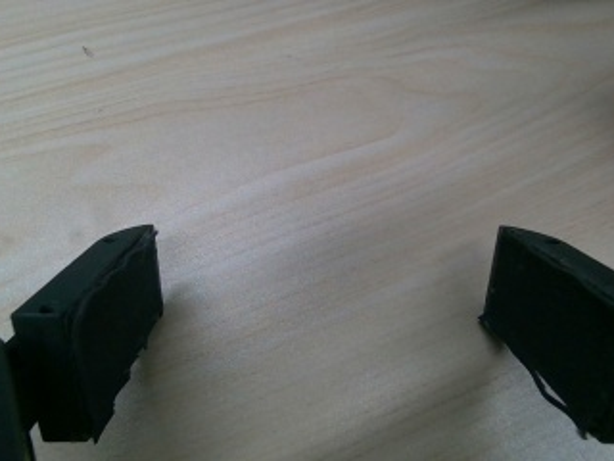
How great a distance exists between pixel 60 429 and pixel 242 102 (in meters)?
0.107

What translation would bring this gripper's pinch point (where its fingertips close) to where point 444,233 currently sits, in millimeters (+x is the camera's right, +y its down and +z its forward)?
(33, -6, 5)

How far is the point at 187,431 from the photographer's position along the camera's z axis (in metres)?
0.090

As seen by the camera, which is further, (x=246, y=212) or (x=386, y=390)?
(x=246, y=212)

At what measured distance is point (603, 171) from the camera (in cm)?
13.1

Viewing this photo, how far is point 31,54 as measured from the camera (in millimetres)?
144

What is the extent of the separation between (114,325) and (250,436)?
41 mm

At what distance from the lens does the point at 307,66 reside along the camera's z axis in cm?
14.7

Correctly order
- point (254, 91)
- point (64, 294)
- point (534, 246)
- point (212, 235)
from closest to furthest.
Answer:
point (64, 294)
point (534, 246)
point (212, 235)
point (254, 91)

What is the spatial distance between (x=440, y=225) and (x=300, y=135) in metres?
0.051

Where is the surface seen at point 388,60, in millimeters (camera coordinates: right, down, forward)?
(29, -61, 151)

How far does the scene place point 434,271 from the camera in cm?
11.2

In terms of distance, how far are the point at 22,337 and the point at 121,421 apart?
4.3 centimetres

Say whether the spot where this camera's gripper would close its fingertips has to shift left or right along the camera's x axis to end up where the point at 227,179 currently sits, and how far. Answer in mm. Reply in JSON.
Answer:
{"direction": "left", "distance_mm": 29}

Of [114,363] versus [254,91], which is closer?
[114,363]

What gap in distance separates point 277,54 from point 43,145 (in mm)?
84

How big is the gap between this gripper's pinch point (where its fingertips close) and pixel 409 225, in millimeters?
25

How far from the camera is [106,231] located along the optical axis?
0.113 m

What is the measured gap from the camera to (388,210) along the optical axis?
12.0 cm

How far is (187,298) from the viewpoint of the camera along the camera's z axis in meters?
0.104

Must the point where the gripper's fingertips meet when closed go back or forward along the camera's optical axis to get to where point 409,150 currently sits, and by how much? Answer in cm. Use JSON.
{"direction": "forward", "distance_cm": 1.8}

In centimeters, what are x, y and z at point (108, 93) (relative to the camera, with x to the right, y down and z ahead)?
(-6.7, -4.7, 13.7)

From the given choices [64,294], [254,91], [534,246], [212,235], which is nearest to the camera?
[64,294]

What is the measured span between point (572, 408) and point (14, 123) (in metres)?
0.164

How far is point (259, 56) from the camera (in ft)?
0.489

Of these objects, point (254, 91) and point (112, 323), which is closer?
point (112, 323)

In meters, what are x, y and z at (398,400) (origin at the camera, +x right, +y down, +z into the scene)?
(0.021, 0.039, 0.096)
